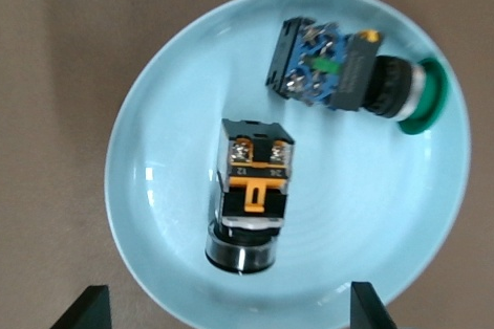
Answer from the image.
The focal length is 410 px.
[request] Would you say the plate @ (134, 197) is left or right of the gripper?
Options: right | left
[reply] left
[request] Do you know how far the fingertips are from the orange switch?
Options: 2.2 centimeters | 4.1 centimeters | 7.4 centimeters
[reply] 4.1 centimeters
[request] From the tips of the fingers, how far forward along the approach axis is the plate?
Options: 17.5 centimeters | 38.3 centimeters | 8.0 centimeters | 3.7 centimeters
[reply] 3.7 centimeters
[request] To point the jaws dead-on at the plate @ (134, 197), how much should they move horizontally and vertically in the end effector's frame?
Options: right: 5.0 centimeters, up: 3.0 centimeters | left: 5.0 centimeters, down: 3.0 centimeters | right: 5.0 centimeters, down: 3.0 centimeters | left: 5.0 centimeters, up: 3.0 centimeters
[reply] left: 5.0 centimeters, up: 3.0 centimeters
